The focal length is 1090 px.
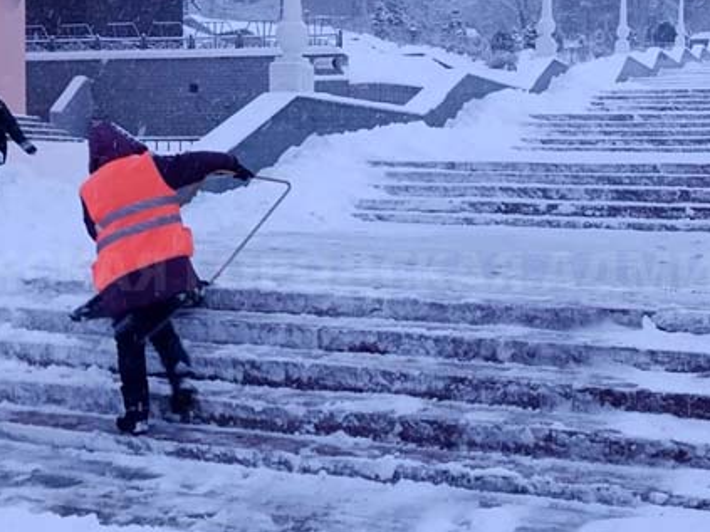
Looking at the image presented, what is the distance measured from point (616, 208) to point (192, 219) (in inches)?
162

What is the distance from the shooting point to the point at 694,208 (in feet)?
34.0

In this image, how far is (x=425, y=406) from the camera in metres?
5.84

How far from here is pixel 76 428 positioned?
6092 mm

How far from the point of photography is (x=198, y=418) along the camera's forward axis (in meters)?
6.12

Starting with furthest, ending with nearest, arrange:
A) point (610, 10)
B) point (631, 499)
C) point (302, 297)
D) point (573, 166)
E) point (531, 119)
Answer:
point (610, 10) > point (531, 119) > point (573, 166) > point (302, 297) > point (631, 499)

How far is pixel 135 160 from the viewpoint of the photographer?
19.3 feet

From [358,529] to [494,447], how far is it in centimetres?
104

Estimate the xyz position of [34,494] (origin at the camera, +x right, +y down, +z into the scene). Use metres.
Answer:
(-1.47, 1.05, 5.24)

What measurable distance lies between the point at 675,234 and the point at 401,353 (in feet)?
14.4

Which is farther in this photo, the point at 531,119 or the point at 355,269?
the point at 531,119

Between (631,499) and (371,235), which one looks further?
(371,235)

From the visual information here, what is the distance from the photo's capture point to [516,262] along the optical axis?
814 cm

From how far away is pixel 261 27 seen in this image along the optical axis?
144 feet

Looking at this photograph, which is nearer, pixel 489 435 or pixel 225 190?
pixel 489 435

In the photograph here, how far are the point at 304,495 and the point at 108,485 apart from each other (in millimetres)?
948

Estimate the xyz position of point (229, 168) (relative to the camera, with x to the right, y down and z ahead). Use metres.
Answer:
(-0.70, -0.55, 6.18)

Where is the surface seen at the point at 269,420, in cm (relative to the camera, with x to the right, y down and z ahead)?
(-45, 83, 596)

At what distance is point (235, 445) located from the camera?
565cm

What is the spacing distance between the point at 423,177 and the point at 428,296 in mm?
5428

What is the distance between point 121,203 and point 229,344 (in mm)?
1413

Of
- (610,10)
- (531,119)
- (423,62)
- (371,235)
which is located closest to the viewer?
(371,235)

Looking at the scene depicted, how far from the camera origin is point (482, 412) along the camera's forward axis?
18.8ft
